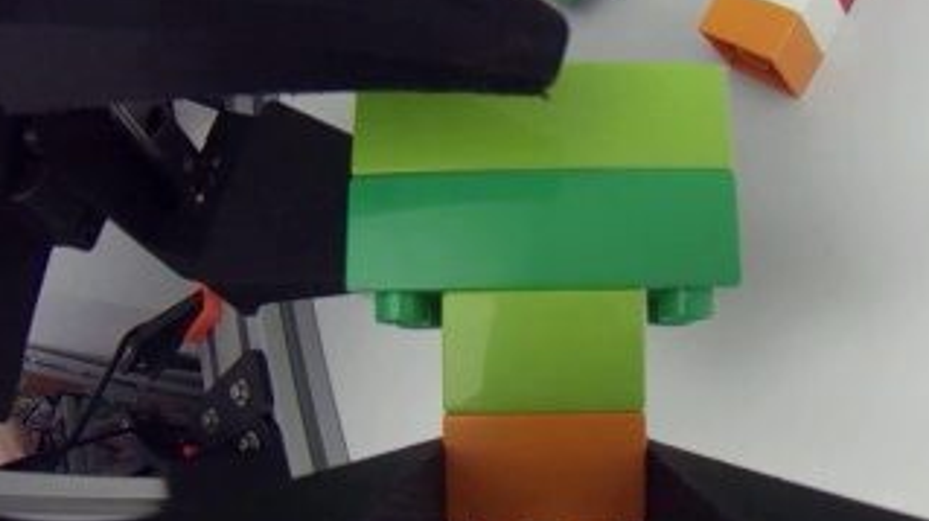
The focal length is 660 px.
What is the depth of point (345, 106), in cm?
37.9
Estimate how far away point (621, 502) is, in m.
0.099
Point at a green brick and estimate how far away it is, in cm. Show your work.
Pixel: (627, 114)
Opposite edges: (355, 121), (728, 115)
Size in pixels = √((728 - 355)² + (121 - 115)²) = 373 px
Real size ≈ 6.2 cm
Distance from the camera = focal length · real size / size in pixels = 660 · 6.2 / 373 = 11.0 cm
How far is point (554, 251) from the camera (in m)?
0.101
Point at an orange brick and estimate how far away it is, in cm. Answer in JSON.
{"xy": [543, 470], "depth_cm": 9.9}
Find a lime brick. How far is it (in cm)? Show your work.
Pixel: (543, 347)
Opposite edges: (444, 352), (642, 352)
Size in pixels = 642 - 444 = 198 px
Real size ≈ 3.0 cm
Distance from the camera = focal length · real size / size in pixels = 660 · 3.0 / 198 = 10.0 cm
